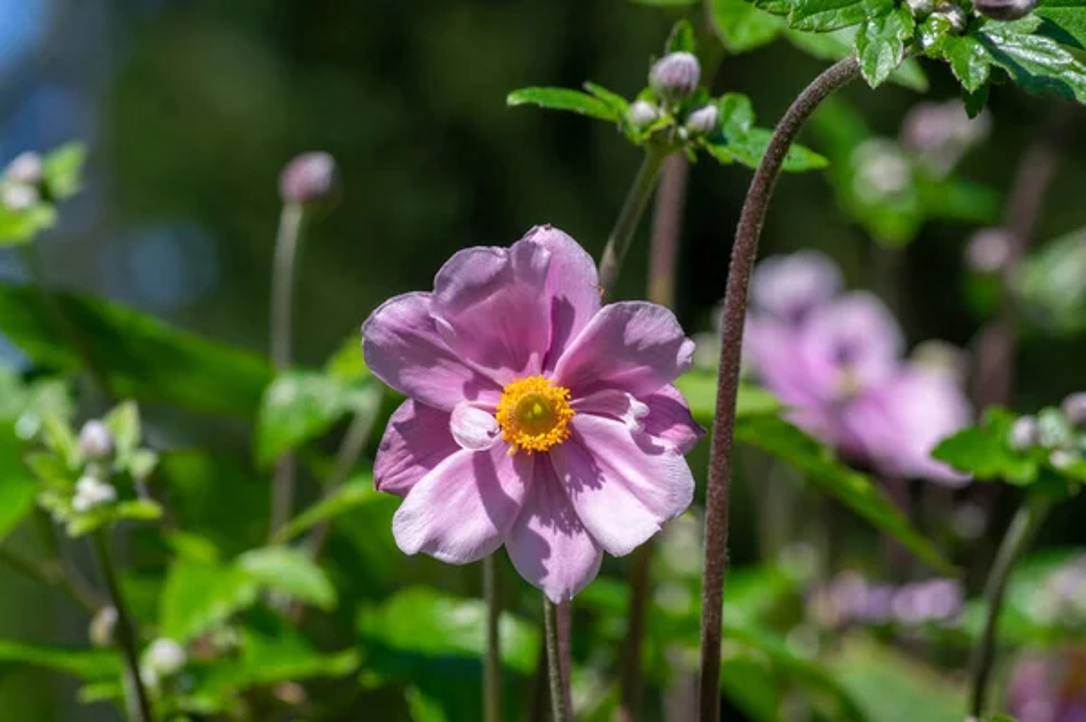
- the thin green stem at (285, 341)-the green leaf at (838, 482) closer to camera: the green leaf
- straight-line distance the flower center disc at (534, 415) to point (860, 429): 0.271 m
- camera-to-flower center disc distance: 0.400 m
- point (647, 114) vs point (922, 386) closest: point (647, 114)
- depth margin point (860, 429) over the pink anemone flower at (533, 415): 0.253 m
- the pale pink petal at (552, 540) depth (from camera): 0.389 m
